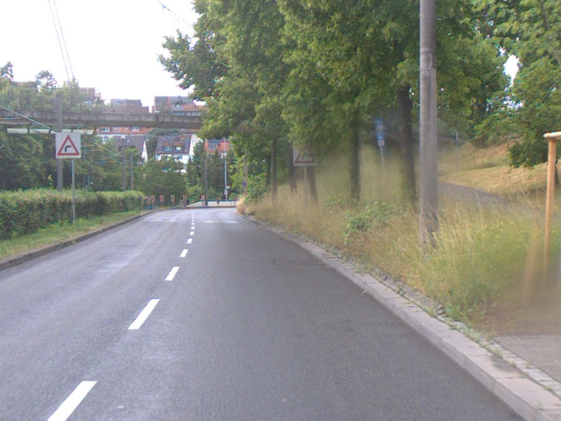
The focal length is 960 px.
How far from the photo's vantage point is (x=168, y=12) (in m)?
52.3

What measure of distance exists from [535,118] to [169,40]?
19019 mm

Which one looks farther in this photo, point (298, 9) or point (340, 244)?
point (340, 244)

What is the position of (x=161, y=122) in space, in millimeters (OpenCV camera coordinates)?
(-6580, -4691, 53197)

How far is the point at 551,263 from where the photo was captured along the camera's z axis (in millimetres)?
11132

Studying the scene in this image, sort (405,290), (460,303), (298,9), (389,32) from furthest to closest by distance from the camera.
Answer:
(298,9), (389,32), (405,290), (460,303)

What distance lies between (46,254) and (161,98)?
3116cm

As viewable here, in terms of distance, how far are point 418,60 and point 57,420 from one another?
42.1 ft

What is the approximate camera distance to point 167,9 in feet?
172

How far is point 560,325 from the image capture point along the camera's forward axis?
32.3 ft

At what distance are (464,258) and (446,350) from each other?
336 cm

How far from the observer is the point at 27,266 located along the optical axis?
19.2 meters

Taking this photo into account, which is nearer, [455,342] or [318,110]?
[455,342]

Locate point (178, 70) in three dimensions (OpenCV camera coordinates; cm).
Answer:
(-464, -609, 4374)

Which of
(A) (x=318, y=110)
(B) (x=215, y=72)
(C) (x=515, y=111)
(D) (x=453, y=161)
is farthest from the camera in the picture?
(D) (x=453, y=161)

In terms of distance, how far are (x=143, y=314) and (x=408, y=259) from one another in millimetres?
4988

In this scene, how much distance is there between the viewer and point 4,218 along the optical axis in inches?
1092

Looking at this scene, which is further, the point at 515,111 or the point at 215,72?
the point at 215,72

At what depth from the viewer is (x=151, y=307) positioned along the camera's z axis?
42.2ft

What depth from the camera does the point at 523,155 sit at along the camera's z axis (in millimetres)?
35284

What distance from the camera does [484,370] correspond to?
7939mm

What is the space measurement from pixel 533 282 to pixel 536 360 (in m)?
5.11

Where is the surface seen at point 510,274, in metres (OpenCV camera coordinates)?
(3.10, 0.82, 12.94)
